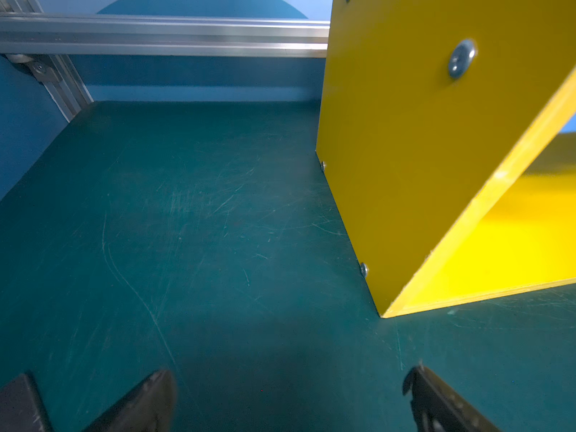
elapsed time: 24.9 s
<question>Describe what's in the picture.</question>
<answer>A yellow box-like structure with screws in its side stands on a scratched dark green surface, with a metal rail behind and dark gripper tips at the bottom edge.</answer>
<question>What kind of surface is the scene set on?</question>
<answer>It's a flat, dark green surface with scratches on it.</answer>
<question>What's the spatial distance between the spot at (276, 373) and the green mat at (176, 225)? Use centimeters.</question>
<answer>The real-world distance between the spot at (276, 373) and the green mat at (176, 225) is approximately 15cm.</answer>
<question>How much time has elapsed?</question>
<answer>24.9 s have elapsed.</answer>
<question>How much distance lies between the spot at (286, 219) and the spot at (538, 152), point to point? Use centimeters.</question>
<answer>The real-world distance between the spot at (286, 219) and the spot at (538, 152) is approximately 17cm.</answer>
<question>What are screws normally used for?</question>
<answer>Fastening parts together</answer>
